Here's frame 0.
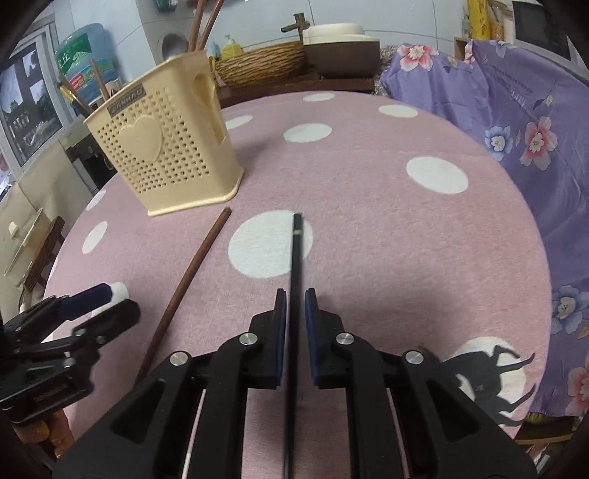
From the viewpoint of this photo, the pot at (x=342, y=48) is 45.3 cm away.
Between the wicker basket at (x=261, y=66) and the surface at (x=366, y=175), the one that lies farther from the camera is the wicker basket at (x=261, y=66).
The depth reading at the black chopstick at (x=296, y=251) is 16.9 cm.
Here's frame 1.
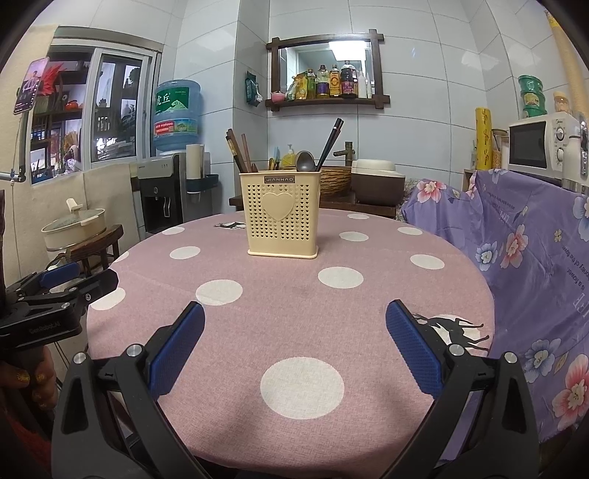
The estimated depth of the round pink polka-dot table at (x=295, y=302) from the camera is 28.4 cm.
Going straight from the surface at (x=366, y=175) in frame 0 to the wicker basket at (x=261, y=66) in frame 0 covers 65.5 cm.
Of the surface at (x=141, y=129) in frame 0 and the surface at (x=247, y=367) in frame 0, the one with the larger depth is the surface at (x=141, y=129) in frame 0.
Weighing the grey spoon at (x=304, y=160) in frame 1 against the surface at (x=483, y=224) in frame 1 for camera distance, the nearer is the grey spoon at (x=304, y=160) in frame 1.
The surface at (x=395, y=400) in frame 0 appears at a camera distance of 5.8 cm.
